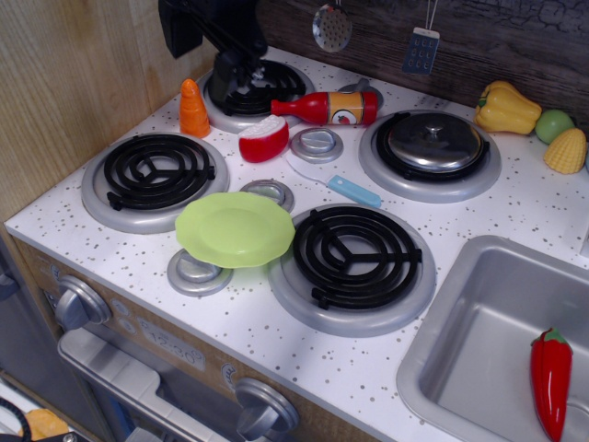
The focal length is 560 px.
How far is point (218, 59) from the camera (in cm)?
37.5
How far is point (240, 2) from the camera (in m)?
0.365
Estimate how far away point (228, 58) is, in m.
0.371
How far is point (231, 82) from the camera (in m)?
0.386
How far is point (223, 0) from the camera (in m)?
0.348
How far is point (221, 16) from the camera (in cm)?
36.1
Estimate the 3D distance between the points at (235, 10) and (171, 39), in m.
0.069
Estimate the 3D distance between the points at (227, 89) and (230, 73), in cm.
2.2
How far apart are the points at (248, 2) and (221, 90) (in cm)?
6.4
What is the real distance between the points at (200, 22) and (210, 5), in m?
0.037
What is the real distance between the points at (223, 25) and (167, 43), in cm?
7.5
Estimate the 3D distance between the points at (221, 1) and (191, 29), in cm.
8.4
